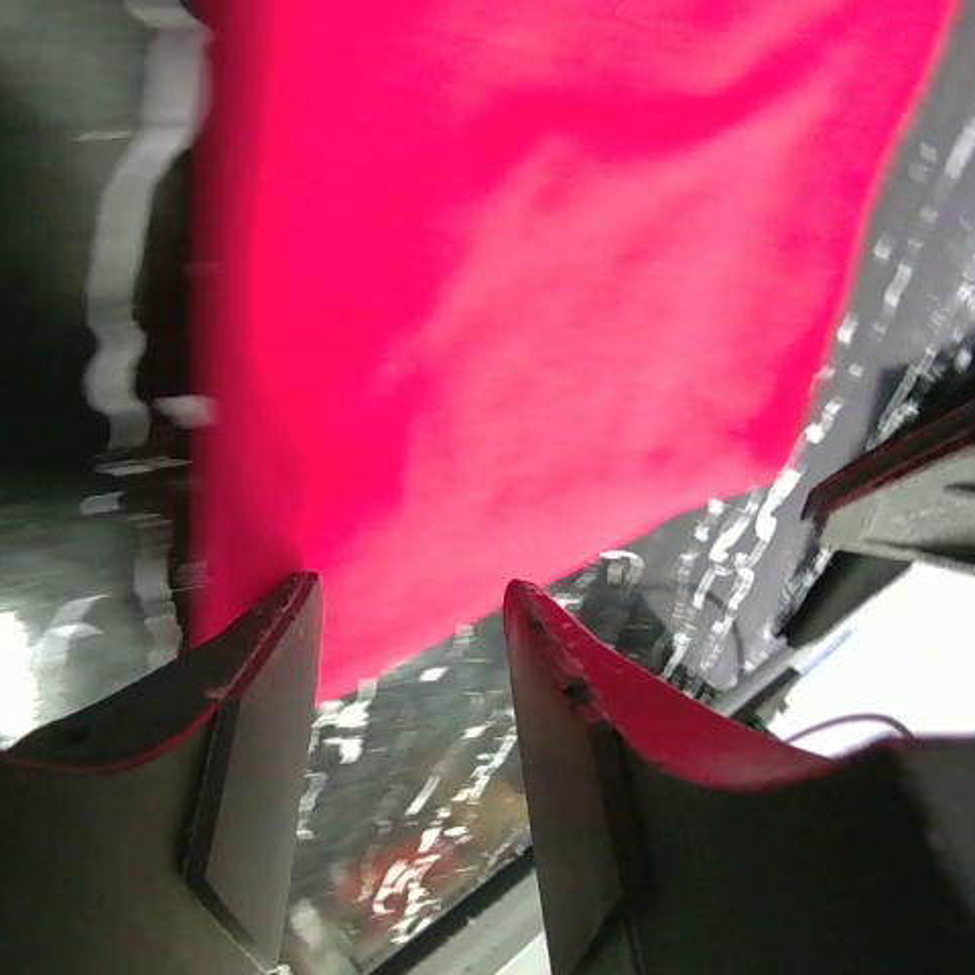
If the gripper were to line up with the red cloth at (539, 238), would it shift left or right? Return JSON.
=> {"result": "right"}
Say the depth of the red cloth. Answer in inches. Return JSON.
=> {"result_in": 6.0}
